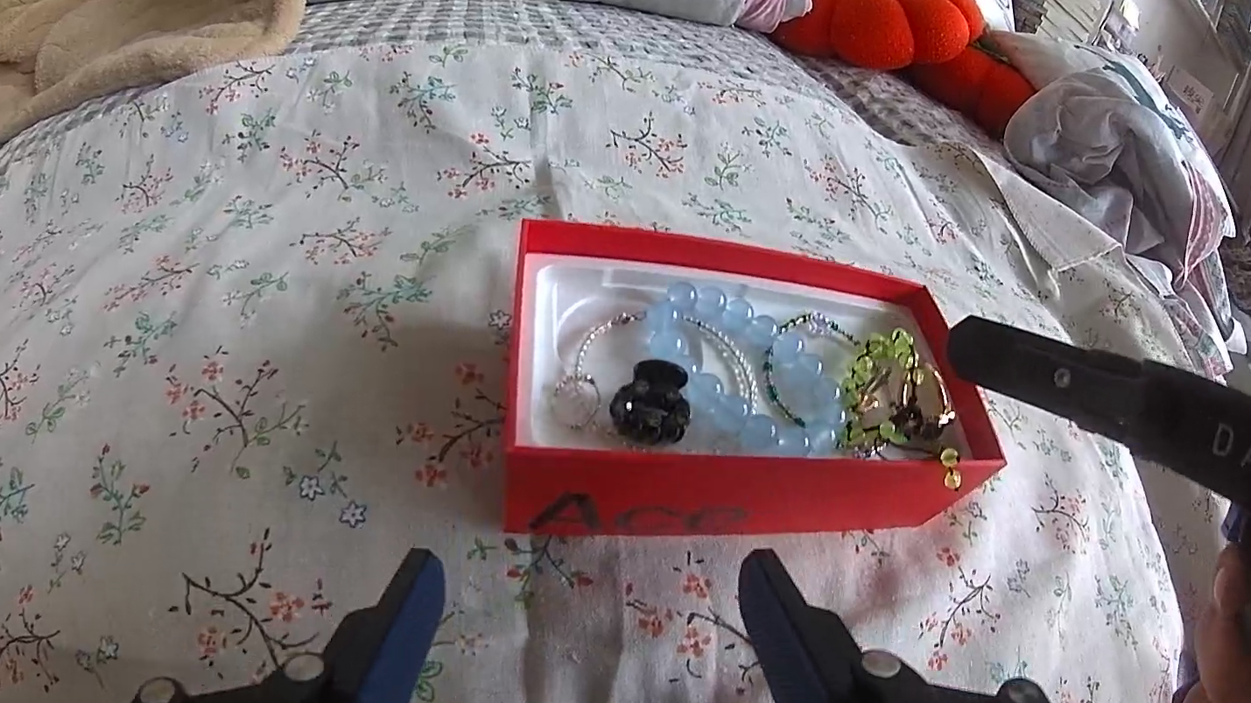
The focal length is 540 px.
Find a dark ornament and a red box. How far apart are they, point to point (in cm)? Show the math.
Dark ornament: at (647, 407), depth ≈ 15.3 cm
Red box: at (559, 490), depth ≈ 14.7 cm
Offset across the image ≈ 3.4 cm
Depth offset = 15.3 − 14.7 = 0.6 cm
Total distance = √(offset across the image² + depth offset²) = √(3.4² + 0.6²) = 3.5 cm
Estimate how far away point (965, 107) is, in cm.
54.8
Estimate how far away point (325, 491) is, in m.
0.170
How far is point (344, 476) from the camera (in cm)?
17.5
